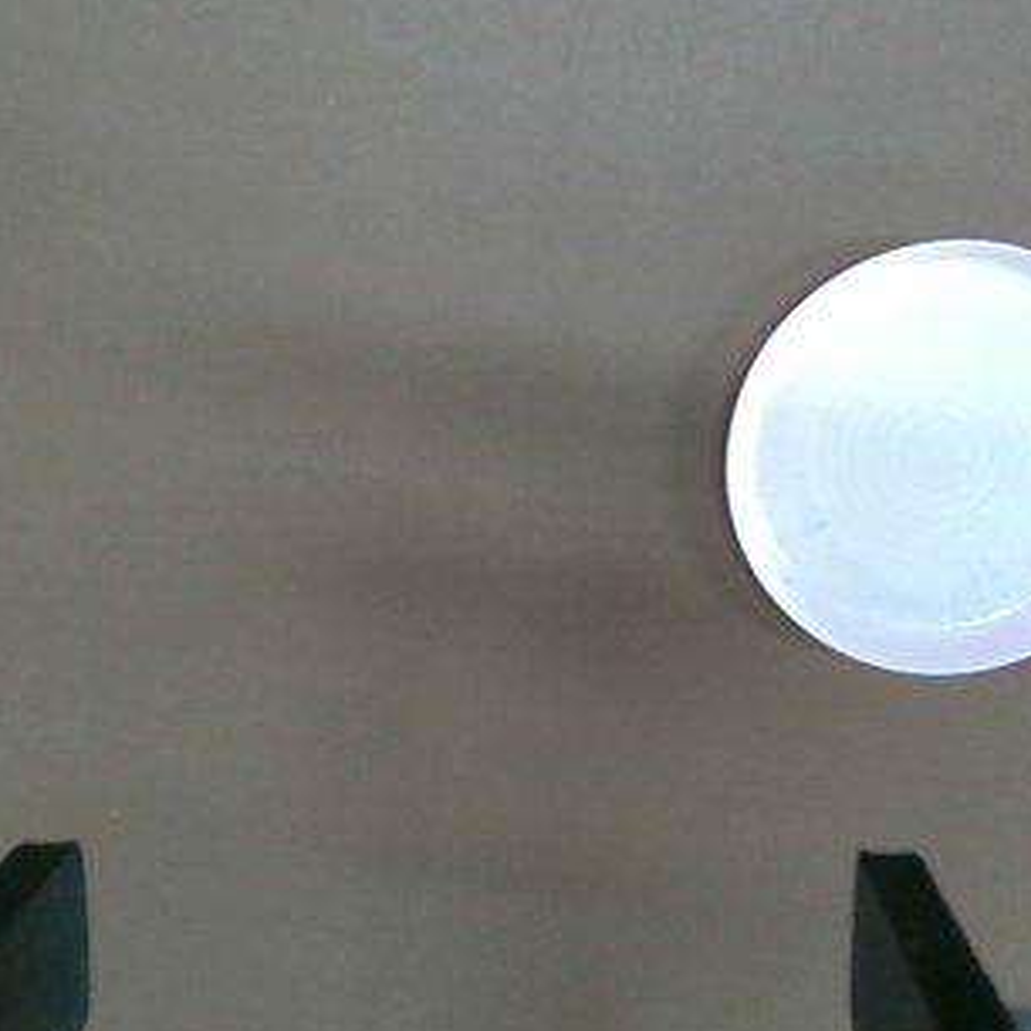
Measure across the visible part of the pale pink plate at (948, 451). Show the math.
Real size ≈ 18.5 cm
Opposite edges: (949, 241), (949, 674)
Size in pixels = 674 - 241 = 433 px
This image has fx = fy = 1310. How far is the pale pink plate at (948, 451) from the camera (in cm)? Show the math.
Depth = focal length × real size / size in pixels = 1310 × 18.5 / 433 = 56.0 cm
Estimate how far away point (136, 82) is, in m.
0.536
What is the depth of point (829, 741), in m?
0.587
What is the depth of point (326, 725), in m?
0.589
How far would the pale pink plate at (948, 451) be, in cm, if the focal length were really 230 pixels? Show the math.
Depth = focal length × real size / size in pixels = 230 × 18.5 / 433 = 9.8 cm
